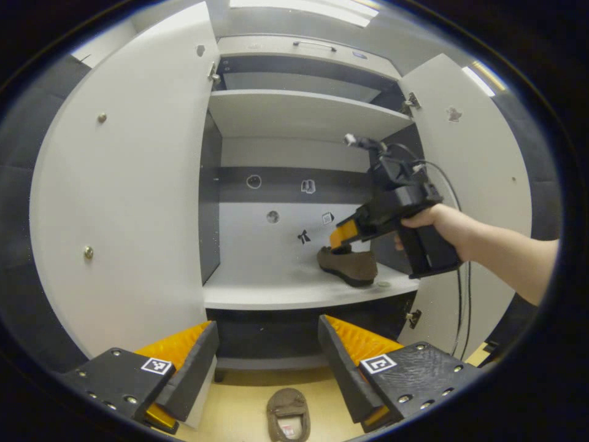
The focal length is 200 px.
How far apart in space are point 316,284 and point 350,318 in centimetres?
26.9

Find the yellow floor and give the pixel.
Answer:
(237, 417)

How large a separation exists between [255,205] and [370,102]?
0.49m

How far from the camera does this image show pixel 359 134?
0.45 m

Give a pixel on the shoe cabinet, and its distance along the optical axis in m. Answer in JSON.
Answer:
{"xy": [299, 116], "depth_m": 0.374}

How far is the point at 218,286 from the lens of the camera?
35.2cm

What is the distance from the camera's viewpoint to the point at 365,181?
555 mm

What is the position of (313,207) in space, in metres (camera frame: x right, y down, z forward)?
(0.052, -0.043, 0.534)

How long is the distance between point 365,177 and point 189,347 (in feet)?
1.96

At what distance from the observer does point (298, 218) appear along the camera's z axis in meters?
0.53

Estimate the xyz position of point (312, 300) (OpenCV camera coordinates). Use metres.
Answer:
(0.034, 0.149, 0.303)

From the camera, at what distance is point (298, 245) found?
531 mm

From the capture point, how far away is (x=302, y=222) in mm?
531

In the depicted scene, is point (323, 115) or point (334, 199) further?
point (334, 199)

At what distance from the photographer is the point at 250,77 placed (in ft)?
1.17

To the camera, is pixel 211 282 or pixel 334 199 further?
pixel 334 199

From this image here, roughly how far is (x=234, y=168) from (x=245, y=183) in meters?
0.06

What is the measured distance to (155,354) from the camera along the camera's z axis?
0.06m
